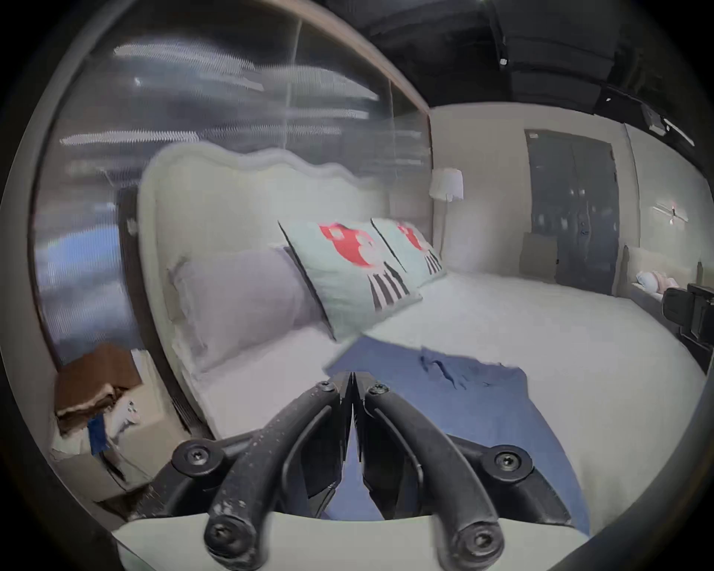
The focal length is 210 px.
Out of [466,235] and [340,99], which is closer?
[340,99]

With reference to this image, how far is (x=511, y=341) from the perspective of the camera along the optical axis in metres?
0.448

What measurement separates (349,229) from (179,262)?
0.576 m

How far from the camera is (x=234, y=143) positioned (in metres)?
0.631

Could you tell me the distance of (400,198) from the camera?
6.225 feet

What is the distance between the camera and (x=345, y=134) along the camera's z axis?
1160 mm

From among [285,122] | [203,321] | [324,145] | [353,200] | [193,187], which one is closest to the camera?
[203,321]

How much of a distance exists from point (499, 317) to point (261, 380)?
0.696 meters

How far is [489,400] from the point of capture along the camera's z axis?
0.884 ft

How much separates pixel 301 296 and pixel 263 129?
2.625ft

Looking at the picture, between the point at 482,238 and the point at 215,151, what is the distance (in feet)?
9.422

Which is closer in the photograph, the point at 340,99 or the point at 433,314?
the point at 433,314

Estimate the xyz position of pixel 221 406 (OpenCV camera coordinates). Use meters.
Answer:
(-0.232, 0.206, 0.272)

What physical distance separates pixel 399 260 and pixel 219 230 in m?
0.770

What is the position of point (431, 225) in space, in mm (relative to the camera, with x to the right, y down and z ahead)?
(980, -799, 2650)

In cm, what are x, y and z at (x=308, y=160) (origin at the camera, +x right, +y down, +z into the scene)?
(-25.5, -64.0, 94.8)

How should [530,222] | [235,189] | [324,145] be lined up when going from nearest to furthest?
[235,189]
[324,145]
[530,222]

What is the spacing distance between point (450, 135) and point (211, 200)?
3119 mm

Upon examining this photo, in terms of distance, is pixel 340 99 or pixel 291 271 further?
pixel 340 99

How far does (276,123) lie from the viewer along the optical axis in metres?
0.769

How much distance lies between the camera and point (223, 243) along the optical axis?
2.119 feet

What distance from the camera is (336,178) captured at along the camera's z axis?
3.612 ft

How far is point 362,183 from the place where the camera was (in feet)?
4.245
